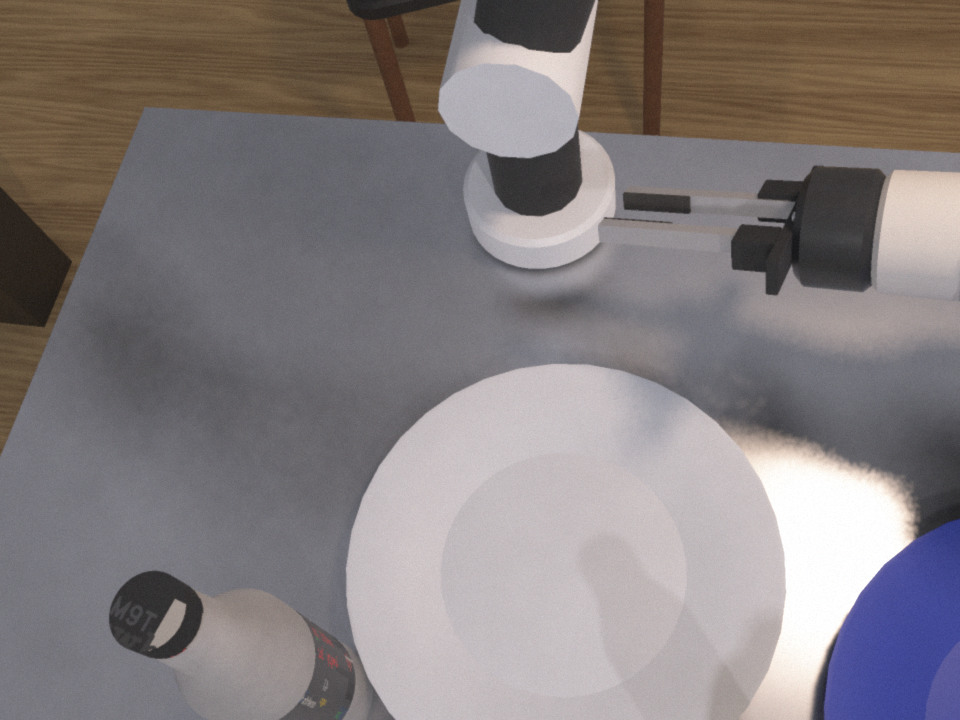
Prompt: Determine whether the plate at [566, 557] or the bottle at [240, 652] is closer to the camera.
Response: The bottle

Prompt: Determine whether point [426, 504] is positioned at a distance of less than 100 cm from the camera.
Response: Yep

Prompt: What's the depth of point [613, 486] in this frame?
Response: 59.7 cm

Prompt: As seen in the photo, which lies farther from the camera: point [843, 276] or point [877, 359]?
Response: Point [877, 359]

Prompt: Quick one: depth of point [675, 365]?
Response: 63.1 cm

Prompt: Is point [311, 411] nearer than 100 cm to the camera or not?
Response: Yep

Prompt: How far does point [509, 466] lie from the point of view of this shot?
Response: 61.2 cm

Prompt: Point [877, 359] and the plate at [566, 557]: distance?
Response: 23.2 cm

